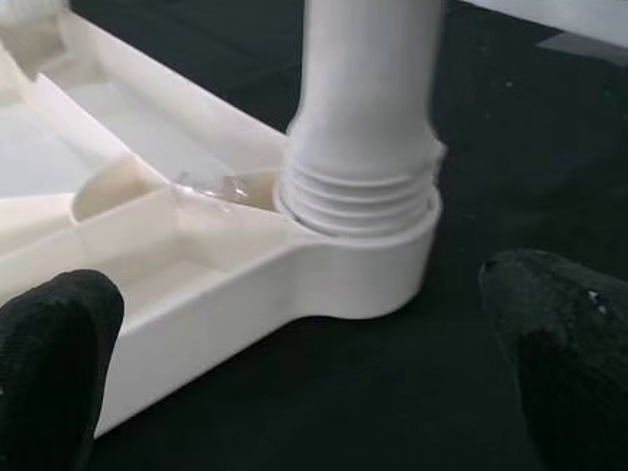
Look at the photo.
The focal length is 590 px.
Depth of the spot at column 611, row 239 from the viewer? Tell me briefly.
The spot at column 611, row 239 sits about 23.7 centimetres away.
Judging from the image, how far is the spot at column 195, row 365 from the spot at column 46, row 60? Tell me briefly.
About 26.0 centimetres.
Is the spot at column 575, row 307 or the spot at column 195, row 365 the nearer one? Tell me briefly.
The closer one is the spot at column 575, row 307.
Is the spot at column 46, row 60 more than 52 centimetres from where the picture was taken? Write 1 for yes and 0 for no.
0
Between the spot at column 119, row 262 and the spot at column 519, row 368, which is at greater depth? Tell me briefly.
My answer is the spot at column 119, row 262.
How far back from the lens is the spot at column 292, row 216? Tell me briefly.
18.8 centimetres or so.
